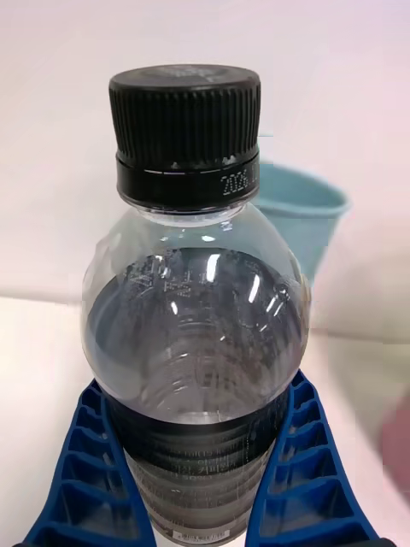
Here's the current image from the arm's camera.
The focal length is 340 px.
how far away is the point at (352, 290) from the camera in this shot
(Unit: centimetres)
Around 45.2 centimetres.
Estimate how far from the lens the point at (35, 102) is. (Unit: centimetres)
31.9 centimetres from the camera.
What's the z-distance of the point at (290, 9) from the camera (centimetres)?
Maybe 29.5 centimetres.
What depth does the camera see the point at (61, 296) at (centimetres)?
It's about 43.6 centimetres away.
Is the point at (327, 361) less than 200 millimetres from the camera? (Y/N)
N
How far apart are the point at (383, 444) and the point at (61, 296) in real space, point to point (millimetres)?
Straight line: 401 millimetres.
